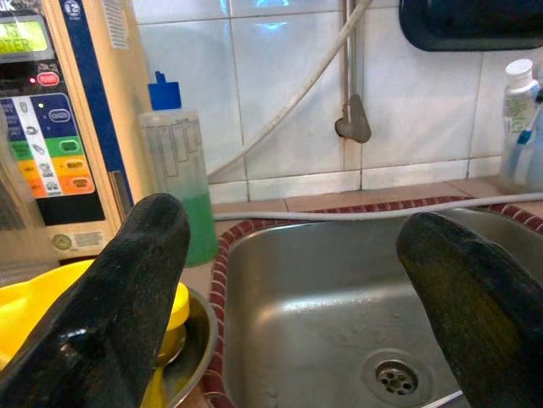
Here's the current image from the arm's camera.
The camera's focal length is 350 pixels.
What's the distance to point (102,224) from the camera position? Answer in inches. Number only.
14.4
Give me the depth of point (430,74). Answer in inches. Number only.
20.9
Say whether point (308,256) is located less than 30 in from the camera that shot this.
yes
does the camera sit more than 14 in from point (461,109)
yes
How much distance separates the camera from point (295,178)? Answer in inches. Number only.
22.1
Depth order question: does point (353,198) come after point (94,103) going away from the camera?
yes
